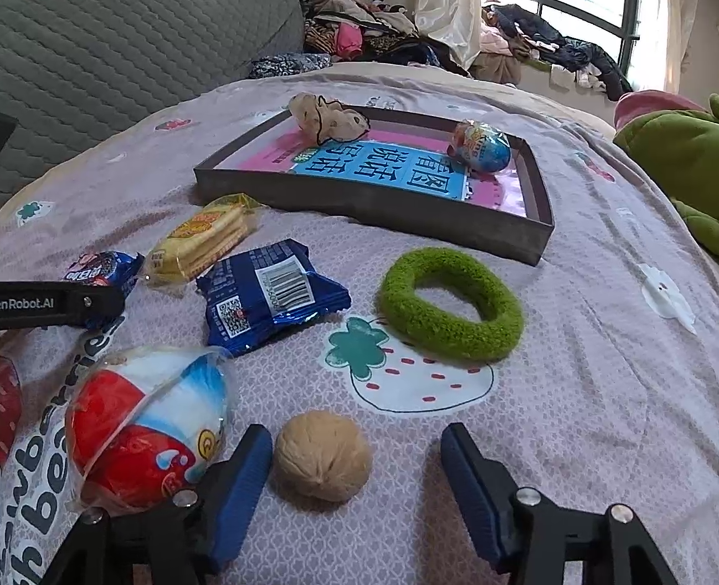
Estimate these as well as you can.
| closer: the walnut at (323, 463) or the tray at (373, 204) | walnut |
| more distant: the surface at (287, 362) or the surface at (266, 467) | surface at (287, 362) |
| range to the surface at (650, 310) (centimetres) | 19.3 |
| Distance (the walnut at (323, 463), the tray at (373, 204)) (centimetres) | 19.7 |
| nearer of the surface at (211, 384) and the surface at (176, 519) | surface at (176, 519) |
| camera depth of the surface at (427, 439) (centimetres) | 11.8 |
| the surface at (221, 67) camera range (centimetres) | 92.3 |
